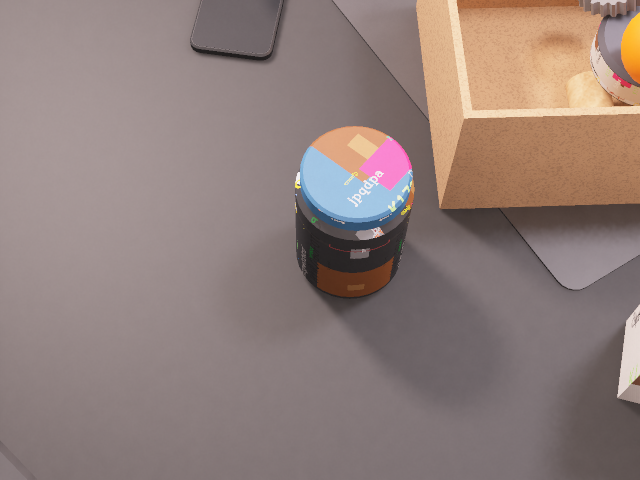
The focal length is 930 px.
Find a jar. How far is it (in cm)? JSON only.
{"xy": [352, 211], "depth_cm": 57.3}
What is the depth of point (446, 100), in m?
0.663
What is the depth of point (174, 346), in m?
0.654
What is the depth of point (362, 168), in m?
0.587
